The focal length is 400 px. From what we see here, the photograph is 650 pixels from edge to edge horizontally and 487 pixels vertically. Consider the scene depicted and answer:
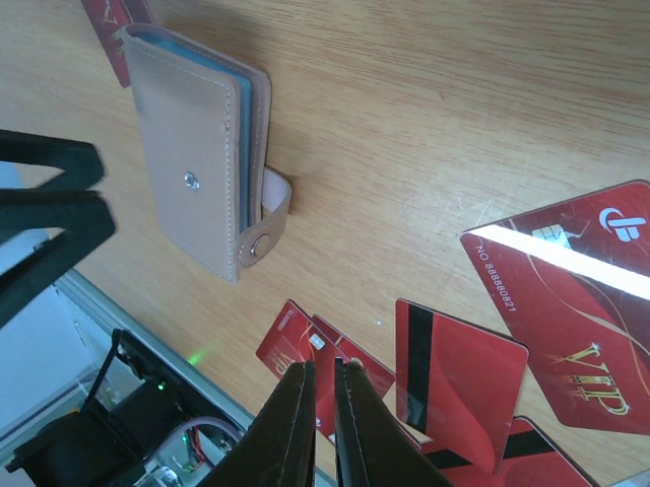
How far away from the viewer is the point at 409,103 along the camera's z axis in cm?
12.4

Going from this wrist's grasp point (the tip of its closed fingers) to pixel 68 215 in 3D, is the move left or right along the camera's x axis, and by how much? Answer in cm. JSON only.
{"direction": "left", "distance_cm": 8.1}

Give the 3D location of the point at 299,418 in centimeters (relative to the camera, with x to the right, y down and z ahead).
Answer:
(-0.4, 3.1, 6.9)

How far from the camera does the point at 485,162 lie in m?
0.118

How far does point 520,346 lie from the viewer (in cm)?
14.2

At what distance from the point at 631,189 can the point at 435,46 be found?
0.206 feet

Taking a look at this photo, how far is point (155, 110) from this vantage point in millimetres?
175

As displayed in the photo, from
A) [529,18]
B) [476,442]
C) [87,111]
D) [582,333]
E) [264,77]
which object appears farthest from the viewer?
[87,111]

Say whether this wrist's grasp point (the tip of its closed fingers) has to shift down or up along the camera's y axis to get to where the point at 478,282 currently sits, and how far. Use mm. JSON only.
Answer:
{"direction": "up", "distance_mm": 19}

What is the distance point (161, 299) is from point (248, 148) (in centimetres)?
23.8

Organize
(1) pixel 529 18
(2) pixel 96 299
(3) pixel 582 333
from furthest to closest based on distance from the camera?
(2) pixel 96 299
(3) pixel 582 333
(1) pixel 529 18

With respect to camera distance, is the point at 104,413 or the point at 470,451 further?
the point at 104,413

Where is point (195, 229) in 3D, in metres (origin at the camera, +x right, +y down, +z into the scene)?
(-0.064, -0.005, 0.203)

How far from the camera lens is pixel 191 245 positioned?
8.41 inches

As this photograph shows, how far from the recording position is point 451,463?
0.668 feet

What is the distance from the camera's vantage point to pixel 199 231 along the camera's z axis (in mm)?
201

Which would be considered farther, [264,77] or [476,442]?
[476,442]

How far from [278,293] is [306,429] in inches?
6.24

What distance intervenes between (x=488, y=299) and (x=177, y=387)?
381 mm

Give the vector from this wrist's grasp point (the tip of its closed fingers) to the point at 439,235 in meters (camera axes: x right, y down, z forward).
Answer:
(0.041, -0.035, 0.046)

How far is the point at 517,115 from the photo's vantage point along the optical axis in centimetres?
10.7

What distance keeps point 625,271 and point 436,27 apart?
8.5 centimetres

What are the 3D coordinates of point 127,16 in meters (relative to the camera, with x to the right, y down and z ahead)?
(-0.092, -0.106, 0.187)

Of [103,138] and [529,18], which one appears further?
[103,138]

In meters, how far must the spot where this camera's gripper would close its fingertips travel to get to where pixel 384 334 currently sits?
0.097

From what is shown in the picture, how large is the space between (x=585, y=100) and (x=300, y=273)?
14.1 cm

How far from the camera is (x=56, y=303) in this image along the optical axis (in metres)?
0.634
